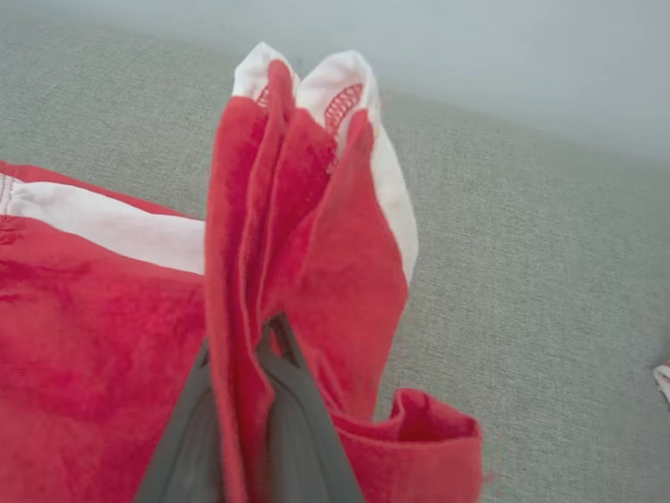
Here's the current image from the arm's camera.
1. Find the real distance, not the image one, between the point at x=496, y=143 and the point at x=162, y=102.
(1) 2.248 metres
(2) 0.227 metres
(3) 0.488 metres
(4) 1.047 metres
2
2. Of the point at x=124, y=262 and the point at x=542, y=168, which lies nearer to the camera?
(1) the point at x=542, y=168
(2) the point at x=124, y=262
2
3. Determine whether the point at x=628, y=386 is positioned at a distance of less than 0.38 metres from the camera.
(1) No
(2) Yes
2
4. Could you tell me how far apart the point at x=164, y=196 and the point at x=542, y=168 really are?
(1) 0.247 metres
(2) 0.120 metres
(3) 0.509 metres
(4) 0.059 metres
1
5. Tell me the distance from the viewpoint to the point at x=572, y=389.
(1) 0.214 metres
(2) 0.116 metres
1
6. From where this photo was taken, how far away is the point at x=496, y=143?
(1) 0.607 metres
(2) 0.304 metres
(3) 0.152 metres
2
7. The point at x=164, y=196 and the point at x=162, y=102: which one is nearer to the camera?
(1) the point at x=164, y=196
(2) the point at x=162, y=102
1
